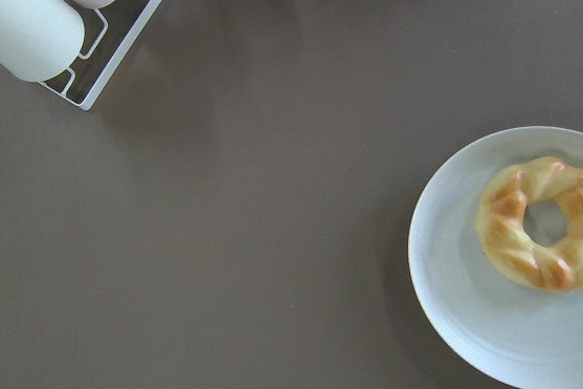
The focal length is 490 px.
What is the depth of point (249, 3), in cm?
47.4
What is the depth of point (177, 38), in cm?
47.9
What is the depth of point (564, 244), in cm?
36.8
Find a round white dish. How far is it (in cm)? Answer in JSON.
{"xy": [529, 338], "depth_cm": 37.3}
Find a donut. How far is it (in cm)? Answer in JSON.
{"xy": [563, 266], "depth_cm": 35.8}
